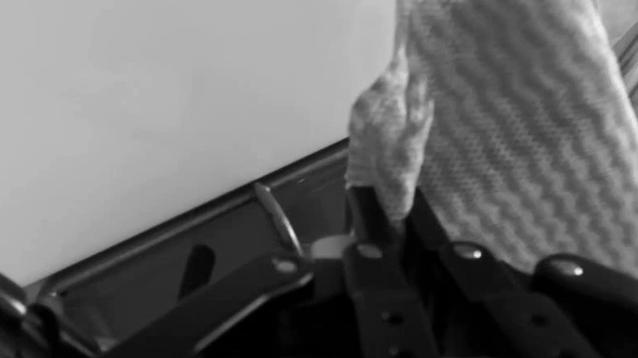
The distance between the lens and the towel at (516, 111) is 15 cm.
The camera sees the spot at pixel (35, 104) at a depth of 22 cm.
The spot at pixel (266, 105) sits 26 cm from the camera.
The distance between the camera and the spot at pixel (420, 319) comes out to 10 cm.
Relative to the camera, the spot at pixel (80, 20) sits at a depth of 21 cm.
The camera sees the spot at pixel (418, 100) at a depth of 15 cm.
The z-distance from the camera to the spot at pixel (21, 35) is 21 cm.
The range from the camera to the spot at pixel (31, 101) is 22 cm.
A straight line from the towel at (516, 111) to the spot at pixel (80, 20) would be 15 cm long.
